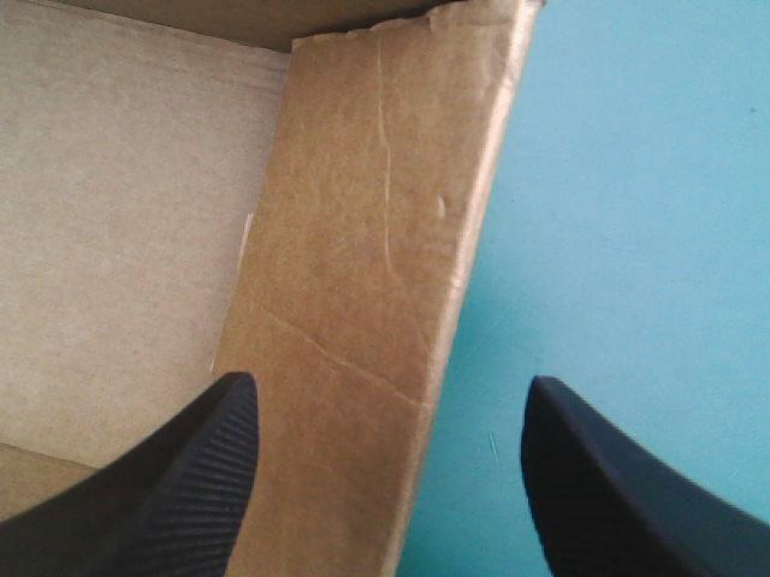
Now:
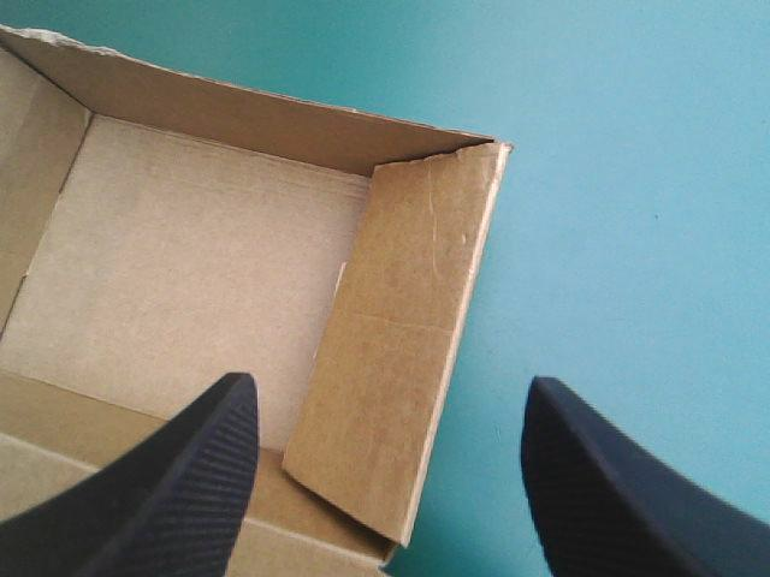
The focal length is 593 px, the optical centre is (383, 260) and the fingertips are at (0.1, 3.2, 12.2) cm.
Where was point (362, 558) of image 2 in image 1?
out of view
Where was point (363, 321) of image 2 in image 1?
[277, 329]
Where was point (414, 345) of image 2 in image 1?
[351, 408]
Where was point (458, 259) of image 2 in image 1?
[431, 250]
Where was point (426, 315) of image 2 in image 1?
[373, 353]
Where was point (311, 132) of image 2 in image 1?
out of view
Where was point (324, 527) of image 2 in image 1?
out of view
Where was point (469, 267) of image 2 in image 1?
[453, 273]
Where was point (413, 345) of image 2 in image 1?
[349, 407]
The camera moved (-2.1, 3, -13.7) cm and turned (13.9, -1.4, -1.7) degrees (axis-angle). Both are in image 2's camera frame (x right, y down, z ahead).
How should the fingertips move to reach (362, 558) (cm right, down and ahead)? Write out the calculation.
In image 1: out of view, so can't triangulate
Depth ≈ 23.6 cm
Right of the camera ≈ -0.8 cm
Down from the camera ≈ 11.7 cm
Offset = (right, down, depth) - fingertips = (-0.8, 11.7, 23.6) - (0.1, 3.2, 12.2) = (-0.9, 8.5, 11.4) cm
Between the fingers? no
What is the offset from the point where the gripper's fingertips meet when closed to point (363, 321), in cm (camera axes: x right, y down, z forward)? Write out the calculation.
In image 1: (277, 329)
Lens distortion: small
With the camera's turn undone = (277, 329) rotated by (-13.9, 1.4, 1.7) degrees = (282, 478)
Parallax in y = 478 - 321 = 157 px
Pixels from centre = 478 - 260 = 218 px
Depth = (focal length · move down - pixels from centre · move ahead) / parallax = (593 · 3 - 218 · (-13.7)) / 157 = (1779 - (-2986.6)) / 157 = 4765.6 / 157 = 30.4 cm
Right of the camera = (x - centre x) · depth / focal length = (363 - 383) · 30.4 / 593 = -1.0 cm
Down from the camera = (y - centre y) · depth / focal length = (321 - 260) · 30.4 / 593 = 3.1 cm
Offset = (right, down, depth) - fingertips = (-1.0, 3.1, 30.4) - (0.1, 3.2, 12.2) = (-1.1, -0.1, 18.2) cm
Between the fingers? no
